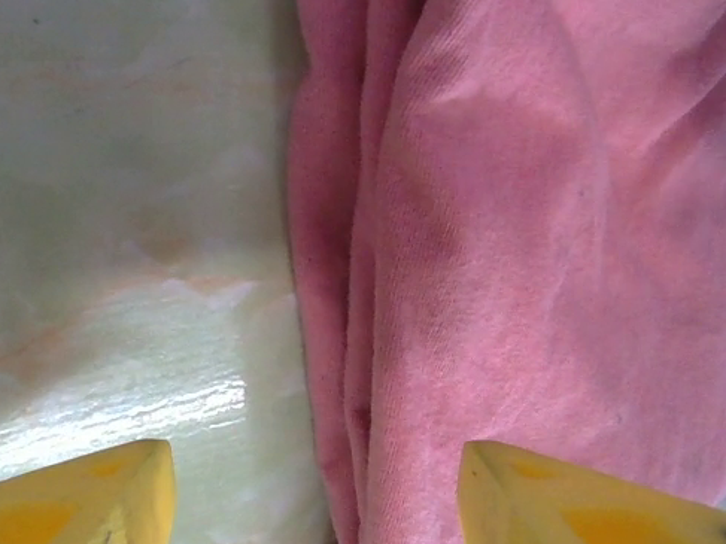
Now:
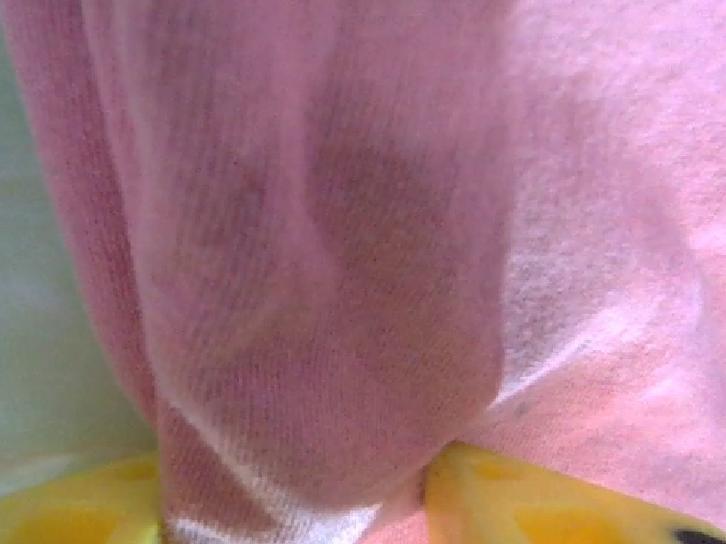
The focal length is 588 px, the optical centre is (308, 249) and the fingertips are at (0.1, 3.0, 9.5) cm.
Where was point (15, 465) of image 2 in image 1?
[224, 285]
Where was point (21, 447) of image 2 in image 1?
[230, 272]
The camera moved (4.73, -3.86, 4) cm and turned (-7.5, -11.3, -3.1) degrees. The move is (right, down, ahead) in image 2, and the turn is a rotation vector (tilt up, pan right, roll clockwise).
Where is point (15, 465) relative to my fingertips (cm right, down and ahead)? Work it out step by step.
In image 1: (224, 285)
Lens distortion: small
Corrected for the turn = (224, 285) rotated by (7.5, 11.3, 3.1) degrees = (341, 206)
Disparity in x = 341 - 15 = 326 px
Pixels from centre = 341 - 308 = 33 px
Depth = (focal length · move right - pixels from centre · move ahead) / disparity = (588 · 4.73 - 33 · 4) / 326 = (2781.24 - 132) / 326 = 2649.24 / 326 = 8.1 cm
Right of the camera = (x - centre x) · depth / focal length = (15 - 308) · 8.1 / 588 = -4.0 cm
Down from the camera = (y - centre y) · depth / focal length = (465 - 249) · 8.1 / 588 = 3.0 cm
From the fingertips = (right, down, depth) - fingertips = (-4.0, 3.0, 8.1) - (0.1, 3.0, 9.5) = (-4.1, 0.0, -1.4) cm
Between the fingers? maybe
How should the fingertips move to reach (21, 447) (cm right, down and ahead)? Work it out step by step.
In image 1: (230, 272)
Lens distortion: small
Corrected for the turn = (230, 272) rotated by (7.5, 11.3, 3.1) degrees = (347, 194)
Disparity in x = 347 - 21 = 326 px
Pixels from centre = 347 - 308 = 39 px
Depth = (focal length · move right - pixels from centre · move ahead) / disparity = (588 · 4.73 - 39 · 4) / 326 = (2781.24 - 156) / 326 = 2625.24 / 326 = 8.1 cm
Right of the camera = (x - centre x) · depth / focal length = (21 - 308) · 8.1 / 588 = -4.0 cm
Down from the camera = (y - centre y) · depth / focal length = (447 - 249) · 8.1 / 588 = 2.7 cm
From the fingertips = (right, down, depth) - fingertips = (-4.0, 2.7, 8.1) - (0.1, 3.0, 9.5) = (-4.1, -0.3, -1.4) cm
Between the fingers? maybe
